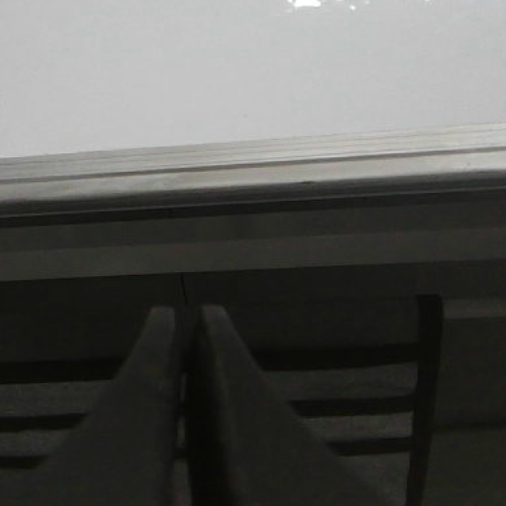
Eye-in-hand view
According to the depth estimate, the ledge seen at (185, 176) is 242mm from the camera.
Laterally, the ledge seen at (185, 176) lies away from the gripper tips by 2mm to the right.
